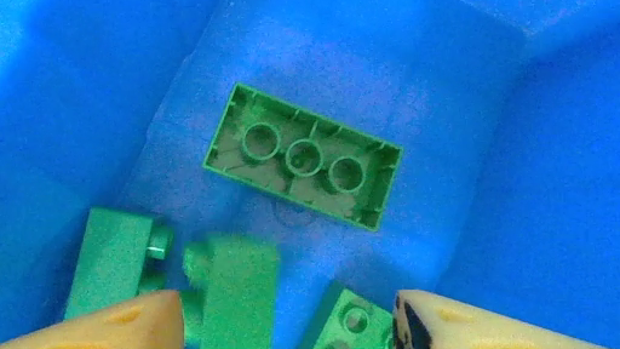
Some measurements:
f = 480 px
which direction does the green brick located at <114, 268> need to be dragged to reach the green lego located at <292, 153>, right or left? -> right
For moving the green lego located at <292, 153> to the green brick located at <114, 268>, state the direction in the image: up or down. -> down
